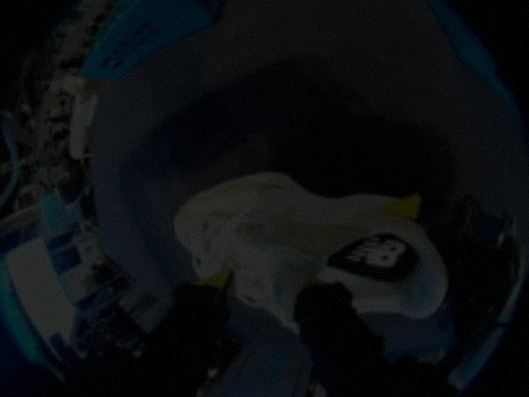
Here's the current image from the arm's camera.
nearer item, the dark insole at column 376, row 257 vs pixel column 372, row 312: The dark insole at column 376, row 257.
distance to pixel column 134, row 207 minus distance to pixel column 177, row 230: 13.8 cm.
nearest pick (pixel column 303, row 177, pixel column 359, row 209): Pixel column 359, row 209.
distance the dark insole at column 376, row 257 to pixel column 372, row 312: 14.5 cm.
